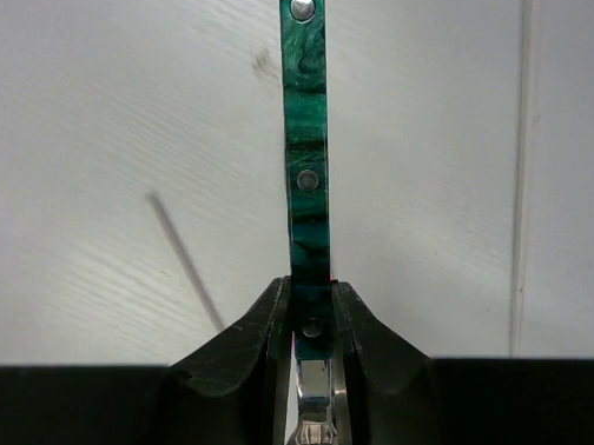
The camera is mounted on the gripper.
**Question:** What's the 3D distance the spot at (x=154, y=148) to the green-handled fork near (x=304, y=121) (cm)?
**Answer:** about 15.8 centimetres

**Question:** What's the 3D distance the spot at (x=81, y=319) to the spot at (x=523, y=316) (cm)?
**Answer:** about 25.8 centimetres

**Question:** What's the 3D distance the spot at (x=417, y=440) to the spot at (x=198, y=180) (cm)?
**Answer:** about 23.7 centimetres

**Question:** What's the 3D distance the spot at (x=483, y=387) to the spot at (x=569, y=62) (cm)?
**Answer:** about 26.7 centimetres

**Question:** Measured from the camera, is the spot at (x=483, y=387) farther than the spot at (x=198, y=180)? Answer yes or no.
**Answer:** no

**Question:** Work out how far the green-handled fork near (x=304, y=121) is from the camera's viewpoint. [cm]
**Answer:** about 12.6 centimetres

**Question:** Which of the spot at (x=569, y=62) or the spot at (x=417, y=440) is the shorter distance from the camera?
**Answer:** the spot at (x=417, y=440)

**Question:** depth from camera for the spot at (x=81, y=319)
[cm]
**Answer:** about 27.7 centimetres

